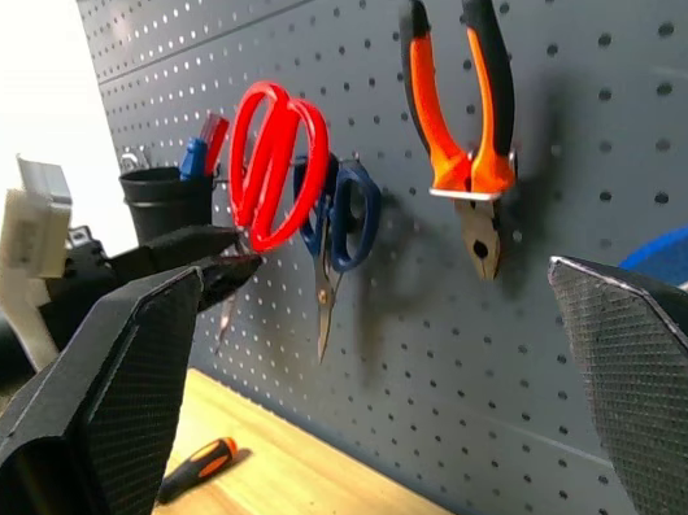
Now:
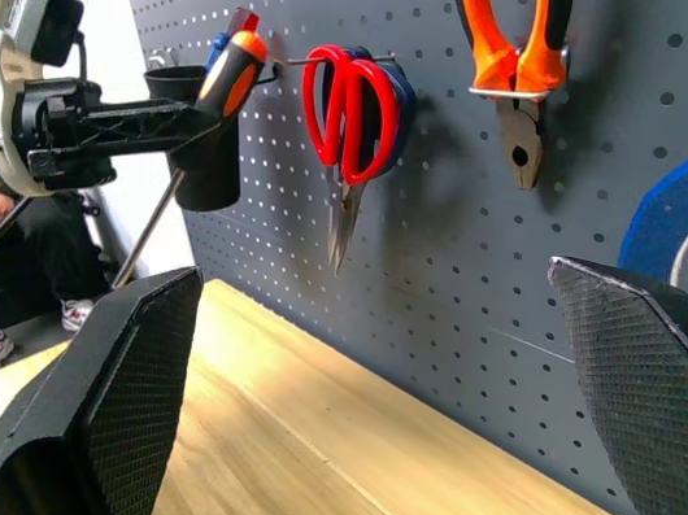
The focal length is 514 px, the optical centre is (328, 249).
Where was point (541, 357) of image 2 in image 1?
[520, 437]
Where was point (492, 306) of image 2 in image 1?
[467, 389]
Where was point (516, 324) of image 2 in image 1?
[492, 406]
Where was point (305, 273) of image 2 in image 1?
[282, 360]
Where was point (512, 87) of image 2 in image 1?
[468, 189]
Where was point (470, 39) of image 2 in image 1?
[426, 146]
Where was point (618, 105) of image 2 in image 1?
[564, 202]
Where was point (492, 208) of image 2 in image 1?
[460, 296]
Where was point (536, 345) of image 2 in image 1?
[514, 426]
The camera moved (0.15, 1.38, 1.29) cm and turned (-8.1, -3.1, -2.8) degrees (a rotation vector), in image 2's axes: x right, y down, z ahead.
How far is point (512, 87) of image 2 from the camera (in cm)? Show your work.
Match in image 1: (468, 189)
Lens distortion: small
Corrected for the turn = (468, 189) rotated by (8.1, 3.1, 2.8) degrees = (507, 120)
Parallax in y = 120 - 87 = 33 px
Pixels from centre = 120 - 249 = -129 px
Depth = (focal length · move down - pixels from centre · move ahead) / parallax = (514 · 1.38 - (-129) · 1.29) / 33 = (709.32 - (-166.41)) / 33 = 875.73 / 33 = 26.5 cm
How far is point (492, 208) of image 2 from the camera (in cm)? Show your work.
Match in image 1: (460, 296)
Lens distortion: small
Corrected for the turn = (460, 296) rotated by (8.1, 3.1, 2.8) degrees = (489, 231)
Parallax in y = 231 - 208 = 23 px
Pixels from centre = 231 - 249 = -18 px
Depth = (focal length · move down - pixels from centre · move ahead) / parallax = (514 · 1.38 - (-18) · 1.29) / 23 = (709.32 - (-23.22)) / 23 = 732.54 / 23 = 31.8 cm
